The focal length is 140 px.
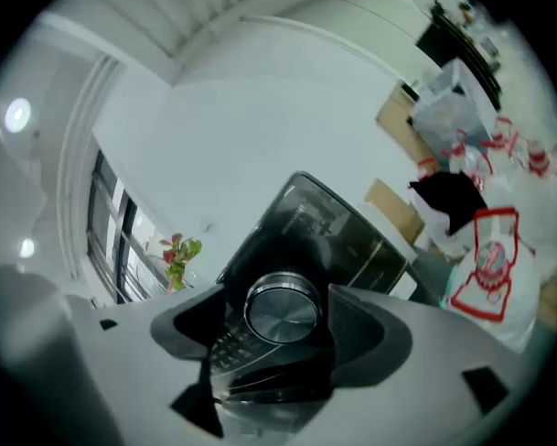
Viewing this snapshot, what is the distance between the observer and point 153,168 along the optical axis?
0.920 metres

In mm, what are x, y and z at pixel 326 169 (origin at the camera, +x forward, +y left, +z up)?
(830, -313, 339)

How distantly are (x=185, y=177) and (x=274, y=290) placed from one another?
45.61 inches

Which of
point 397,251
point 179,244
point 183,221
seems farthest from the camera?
point 183,221

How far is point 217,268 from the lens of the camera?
100.8 cm

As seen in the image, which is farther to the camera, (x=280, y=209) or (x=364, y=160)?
(x=364, y=160)

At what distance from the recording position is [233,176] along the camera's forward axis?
0.887 m

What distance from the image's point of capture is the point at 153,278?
1.522 meters

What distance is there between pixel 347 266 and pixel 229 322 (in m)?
0.132

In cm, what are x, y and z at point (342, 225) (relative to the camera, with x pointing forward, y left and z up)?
(11.0, -5.3, -0.2)

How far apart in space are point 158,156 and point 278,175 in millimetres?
1085

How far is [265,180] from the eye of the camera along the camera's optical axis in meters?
0.874

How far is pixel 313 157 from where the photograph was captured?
0.824 meters

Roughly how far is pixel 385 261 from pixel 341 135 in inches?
38.09

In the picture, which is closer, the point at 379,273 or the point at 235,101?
the point at 379,273

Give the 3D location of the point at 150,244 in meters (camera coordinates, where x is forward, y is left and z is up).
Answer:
(1.460, 1.743, -0.299)

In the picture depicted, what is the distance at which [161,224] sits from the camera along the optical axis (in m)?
0.995

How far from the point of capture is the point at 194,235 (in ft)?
3.230

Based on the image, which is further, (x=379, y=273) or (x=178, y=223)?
(x=178, y=223)

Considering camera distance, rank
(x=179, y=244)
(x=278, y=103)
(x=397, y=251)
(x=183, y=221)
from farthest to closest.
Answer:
(x=183, y=221)
(x=278, y=103)
(x=179, y=244)
(x=397, y=251)

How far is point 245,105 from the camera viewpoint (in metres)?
0.794

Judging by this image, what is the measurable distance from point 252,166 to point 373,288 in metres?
0.911

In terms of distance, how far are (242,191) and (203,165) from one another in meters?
0.374
